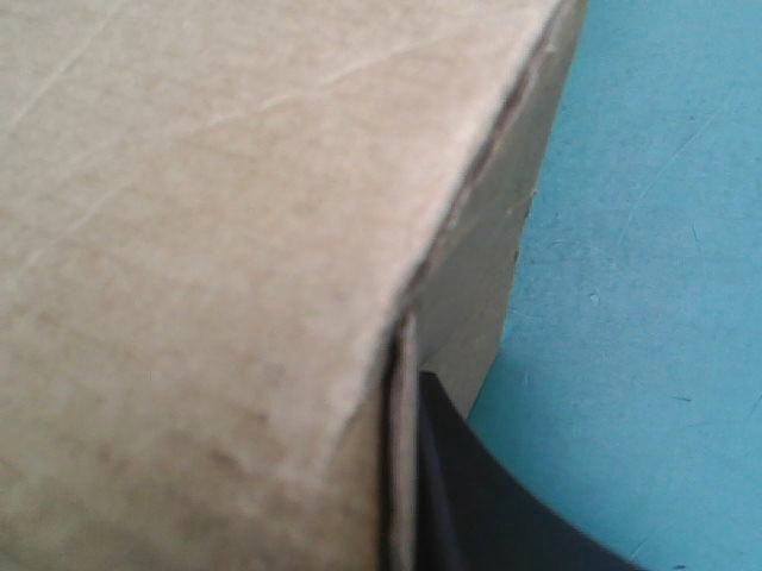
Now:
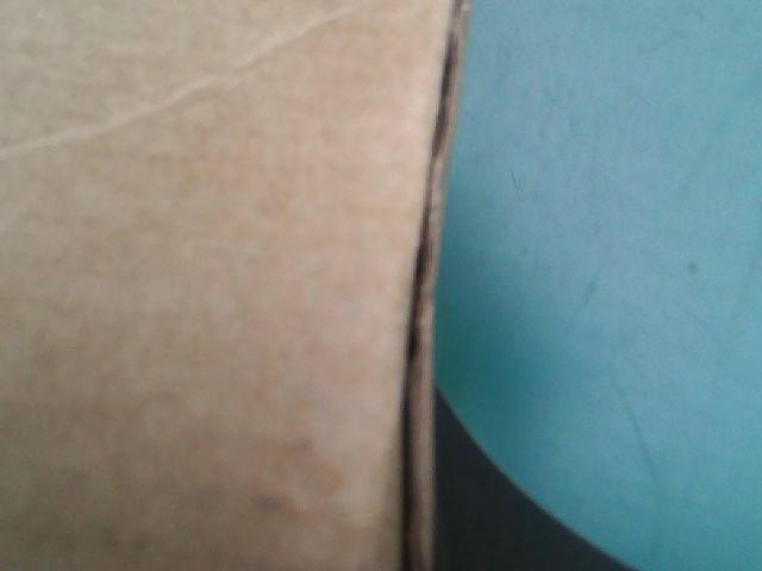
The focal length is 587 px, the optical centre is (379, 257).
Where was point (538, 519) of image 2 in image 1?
on the gripper
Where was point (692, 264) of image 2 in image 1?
out of view
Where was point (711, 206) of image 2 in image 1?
out of view
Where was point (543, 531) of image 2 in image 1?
on the gripper
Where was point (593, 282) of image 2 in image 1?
out of view
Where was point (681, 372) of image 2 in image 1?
out of view
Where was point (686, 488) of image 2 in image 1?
out of view
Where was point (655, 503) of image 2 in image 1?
out of view
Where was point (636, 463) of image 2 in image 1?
out of view
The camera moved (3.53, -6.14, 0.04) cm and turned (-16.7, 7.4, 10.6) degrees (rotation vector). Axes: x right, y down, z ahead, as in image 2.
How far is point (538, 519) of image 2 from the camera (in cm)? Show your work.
Match in image 1: it moves with the camera, so can't triangulate
Depth by eye: about 7.0 cm
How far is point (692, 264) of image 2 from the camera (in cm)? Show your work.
Match in image 1: out of view, so can't triangulate
Depth by eye: about 22.3 cm
